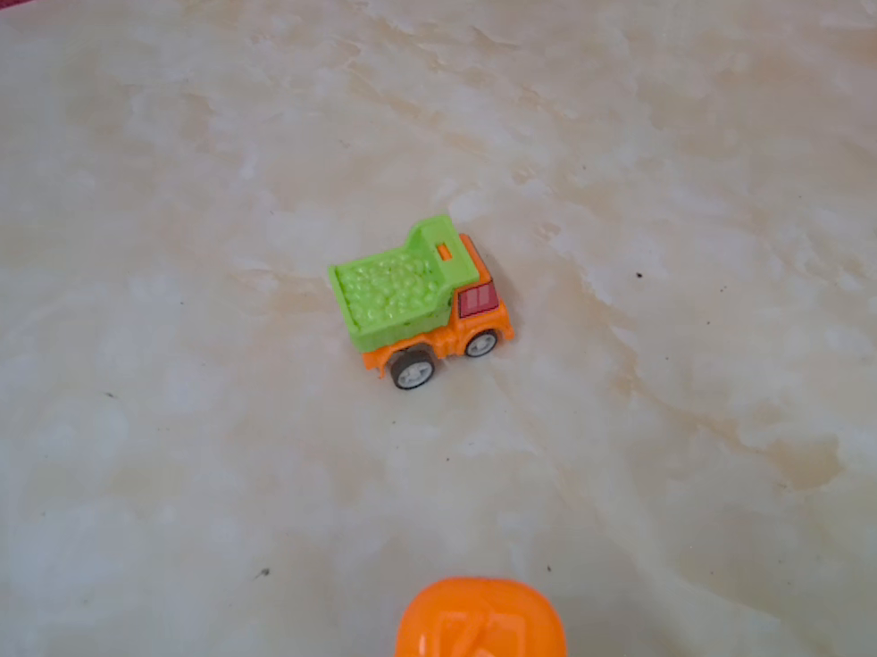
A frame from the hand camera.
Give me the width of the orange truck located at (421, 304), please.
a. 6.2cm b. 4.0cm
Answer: b
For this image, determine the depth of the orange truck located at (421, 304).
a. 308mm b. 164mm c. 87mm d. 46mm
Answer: b
